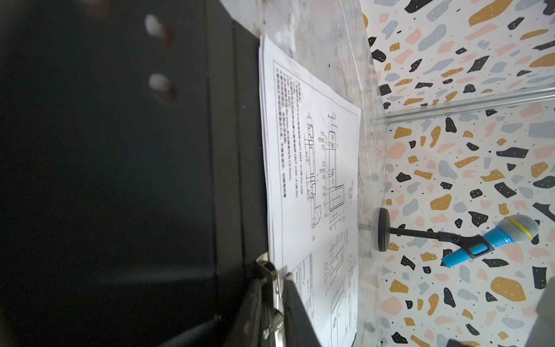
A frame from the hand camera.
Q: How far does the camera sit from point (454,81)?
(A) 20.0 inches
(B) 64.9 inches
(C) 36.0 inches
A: A
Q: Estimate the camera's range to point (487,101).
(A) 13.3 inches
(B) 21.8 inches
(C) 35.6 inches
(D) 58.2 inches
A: B
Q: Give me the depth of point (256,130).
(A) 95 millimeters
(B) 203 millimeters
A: A
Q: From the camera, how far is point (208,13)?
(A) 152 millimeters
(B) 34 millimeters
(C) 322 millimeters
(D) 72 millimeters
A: D
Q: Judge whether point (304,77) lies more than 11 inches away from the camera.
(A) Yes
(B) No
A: B
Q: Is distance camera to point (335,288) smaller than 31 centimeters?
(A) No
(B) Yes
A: B
